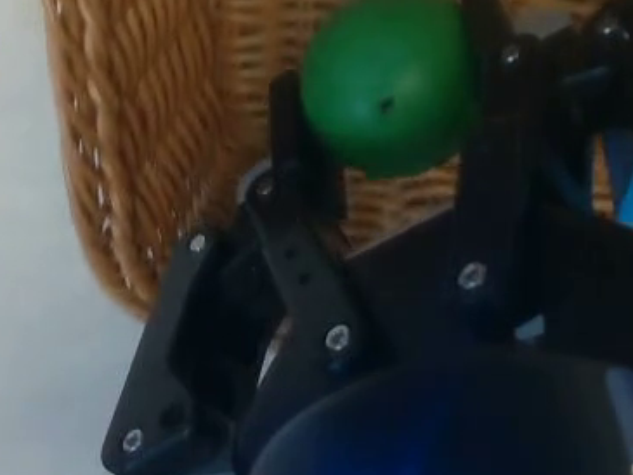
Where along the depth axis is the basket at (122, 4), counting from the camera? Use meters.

0.247 m.

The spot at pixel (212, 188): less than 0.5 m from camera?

yes

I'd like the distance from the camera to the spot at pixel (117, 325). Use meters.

Looks like 0.383 m.

